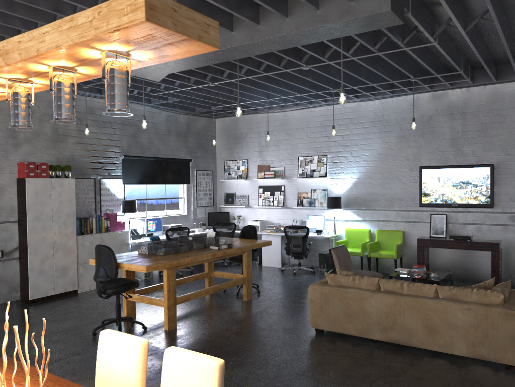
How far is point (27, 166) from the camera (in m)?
7.264
